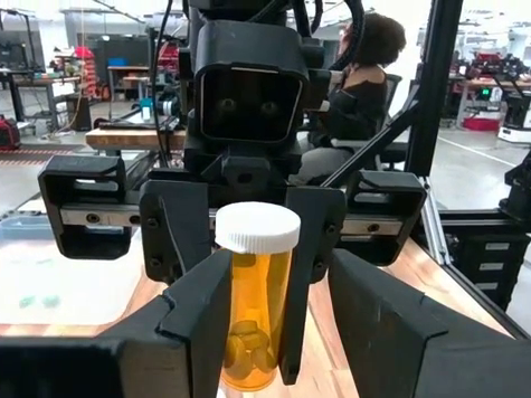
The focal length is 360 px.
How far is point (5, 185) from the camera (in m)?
3.338
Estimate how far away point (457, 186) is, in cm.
340.1
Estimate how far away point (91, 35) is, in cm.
471.1
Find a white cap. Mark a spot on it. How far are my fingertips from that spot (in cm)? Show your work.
Where the fingertips would meet: at (287, 267), depth ≈ 11.0 cm
White cap: at (257, 225), depth ≈ 12.0 cm
Ahead = object depth − fingertip depth = 12.0 − 11.0 = 1.0 cm
Right of the fingertips ≈ -0.9 cm
Down from the fingertips ≈ -1.2 cm
Straight-line distance = √(ahead² + right² + down²) = √(1.0² + (-0.9)² + (-1.2)²) = 1.8 cm
